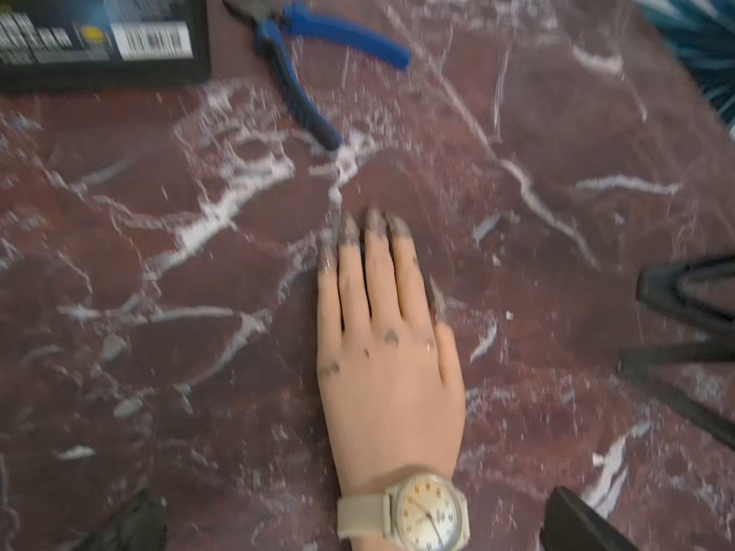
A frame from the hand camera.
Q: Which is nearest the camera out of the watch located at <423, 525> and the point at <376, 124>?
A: The watch located at <423, 525>.
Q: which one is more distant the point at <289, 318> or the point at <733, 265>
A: The point at <289, 318>.
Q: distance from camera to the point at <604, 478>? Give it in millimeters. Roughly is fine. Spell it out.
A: Two hundred fifty-five millimetres.
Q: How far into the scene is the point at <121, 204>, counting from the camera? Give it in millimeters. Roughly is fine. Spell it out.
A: Two hundred thirty-five millimetres.
